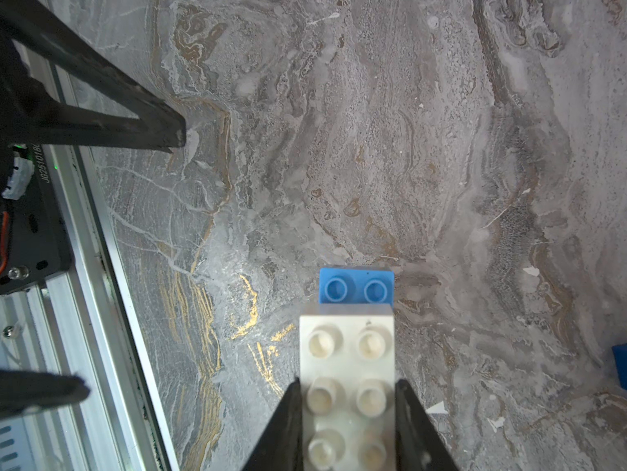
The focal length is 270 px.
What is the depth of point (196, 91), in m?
0.24
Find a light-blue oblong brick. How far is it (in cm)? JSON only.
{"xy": [356, 287], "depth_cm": 11.1}
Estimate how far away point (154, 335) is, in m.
0.24
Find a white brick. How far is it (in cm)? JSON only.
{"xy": [348, 339], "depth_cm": 9.2}
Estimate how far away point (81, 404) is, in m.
0.24
